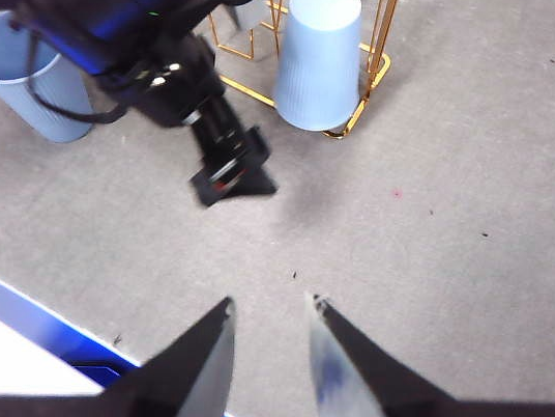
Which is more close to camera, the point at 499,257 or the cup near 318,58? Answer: cup near 318,58
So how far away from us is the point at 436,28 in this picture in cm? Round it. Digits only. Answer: 55
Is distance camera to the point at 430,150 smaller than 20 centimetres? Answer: No.
